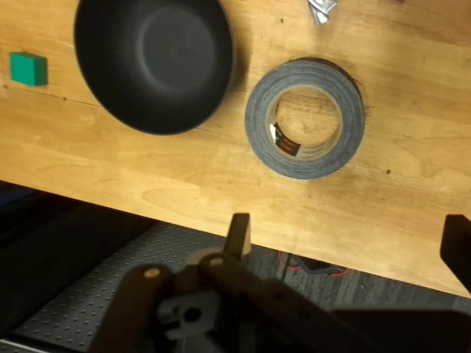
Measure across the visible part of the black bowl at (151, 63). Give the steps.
Actual size ≈ 16.2 cm
Opposite edges: (79, 67), (234, 67)
Size in pixels = 234 − 79 = 155 px
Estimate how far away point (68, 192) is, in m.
0.532
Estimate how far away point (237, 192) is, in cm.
48.2
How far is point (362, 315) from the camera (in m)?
0.094
